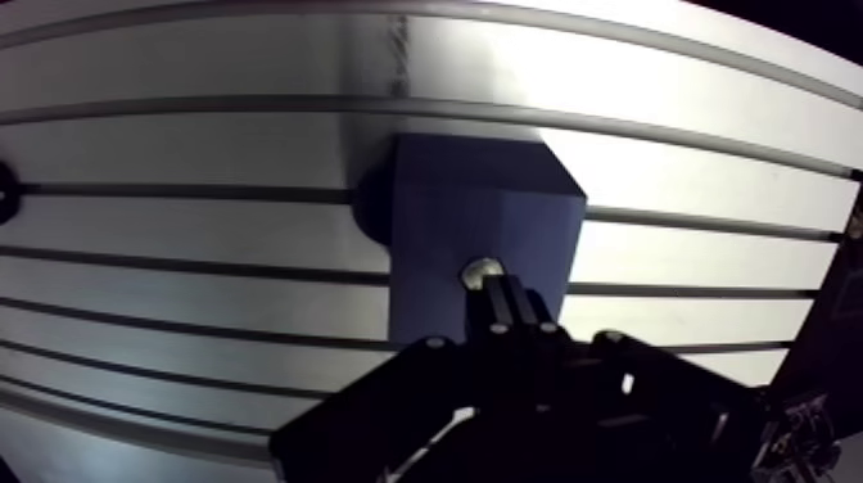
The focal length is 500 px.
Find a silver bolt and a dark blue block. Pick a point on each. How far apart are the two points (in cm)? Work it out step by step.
Silver bolt: pixel (480, 263), depth: about 19.0 cm
Dark blue block: pixel (489, 201), depth: about 18.0 cm
Gap in the image plane: about 2.4 cm
Depth gap = 19.0 - 18.0 = 1.0 cm
Straight-line distance = sqrt(gap in the image plane^2 + depth gap^2) = sqrt(2.4^2 + 1.0^2) = 2.6 cm
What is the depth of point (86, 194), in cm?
25.7
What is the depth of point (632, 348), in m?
0.12
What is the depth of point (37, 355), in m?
0.33
